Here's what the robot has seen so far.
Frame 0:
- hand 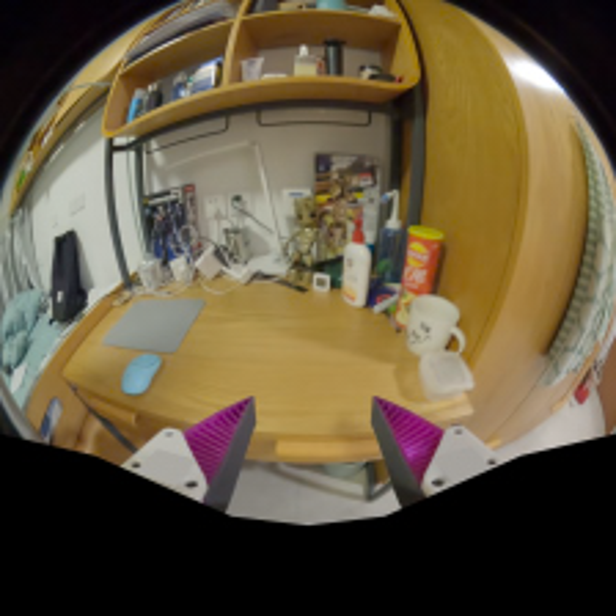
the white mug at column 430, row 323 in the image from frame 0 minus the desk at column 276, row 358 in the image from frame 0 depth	-0.058 metres
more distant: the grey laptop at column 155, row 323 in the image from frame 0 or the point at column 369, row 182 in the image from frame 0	the point at column 369, row 182 in the image from frame 0
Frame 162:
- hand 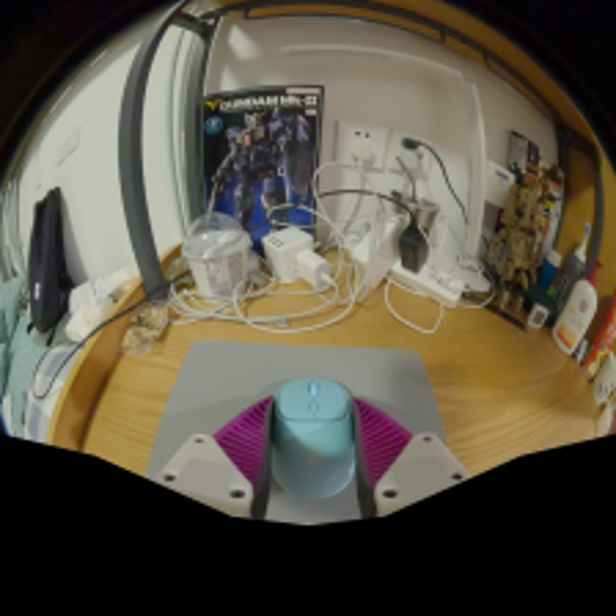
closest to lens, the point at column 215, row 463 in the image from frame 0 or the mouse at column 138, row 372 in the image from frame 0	the point at column 215, row 463 in the image from frame 0
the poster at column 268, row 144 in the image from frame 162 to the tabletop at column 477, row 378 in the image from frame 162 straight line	0.423 metres
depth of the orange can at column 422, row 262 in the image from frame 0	0.406 metres
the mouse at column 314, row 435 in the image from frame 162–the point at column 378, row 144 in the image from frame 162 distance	0.437 metres
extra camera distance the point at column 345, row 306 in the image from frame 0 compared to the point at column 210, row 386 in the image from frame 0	0.207 metres
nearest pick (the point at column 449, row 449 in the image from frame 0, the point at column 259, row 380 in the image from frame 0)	the point at column 449, row 449 in the image from frame 0
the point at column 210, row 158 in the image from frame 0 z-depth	0.640 metres
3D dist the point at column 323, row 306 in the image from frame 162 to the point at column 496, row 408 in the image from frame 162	0.260 metres
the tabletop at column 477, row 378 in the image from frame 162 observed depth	0.226 metres
